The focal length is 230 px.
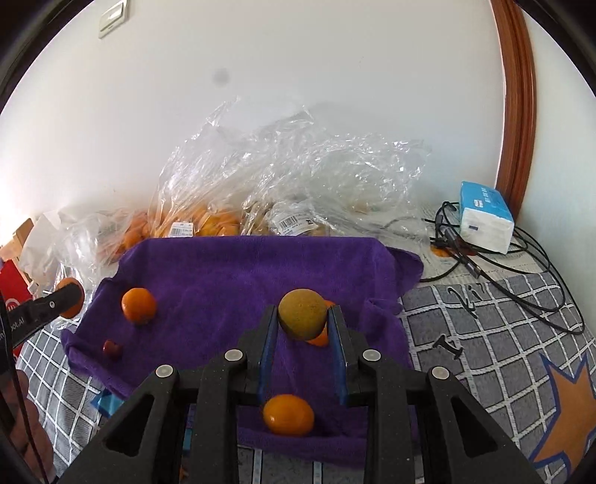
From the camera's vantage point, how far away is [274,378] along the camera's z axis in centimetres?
16.1

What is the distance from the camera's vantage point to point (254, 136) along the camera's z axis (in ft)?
1.031

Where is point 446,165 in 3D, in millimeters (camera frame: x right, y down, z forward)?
(275, -168, 354)

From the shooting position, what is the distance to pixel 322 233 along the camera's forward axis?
0.911ft

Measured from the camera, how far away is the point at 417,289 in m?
0.220

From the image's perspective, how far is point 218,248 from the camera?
0.892 ft

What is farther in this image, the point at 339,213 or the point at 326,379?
the point at 339,213

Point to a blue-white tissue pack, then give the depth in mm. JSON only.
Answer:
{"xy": [484, 219], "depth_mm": 248}

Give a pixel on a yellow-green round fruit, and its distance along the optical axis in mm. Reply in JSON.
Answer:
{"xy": [303, 314], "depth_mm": 112}

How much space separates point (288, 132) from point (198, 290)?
25.7cm

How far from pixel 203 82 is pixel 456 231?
47.4 cm

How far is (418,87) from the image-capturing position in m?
0.276

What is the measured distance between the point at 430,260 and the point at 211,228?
30.2 centimetres

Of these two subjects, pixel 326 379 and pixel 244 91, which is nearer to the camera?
pixel 326 379

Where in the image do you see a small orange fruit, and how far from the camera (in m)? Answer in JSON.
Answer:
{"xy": [289, 415], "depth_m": 0.115}

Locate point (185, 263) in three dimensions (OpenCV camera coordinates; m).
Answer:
(-0.155, 0.012, 0.276)

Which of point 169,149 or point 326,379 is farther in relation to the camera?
point 169,149

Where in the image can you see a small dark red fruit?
(112,349)

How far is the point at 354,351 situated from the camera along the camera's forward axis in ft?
0.261

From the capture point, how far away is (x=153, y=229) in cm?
33.5

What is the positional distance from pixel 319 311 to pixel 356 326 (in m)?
0.096
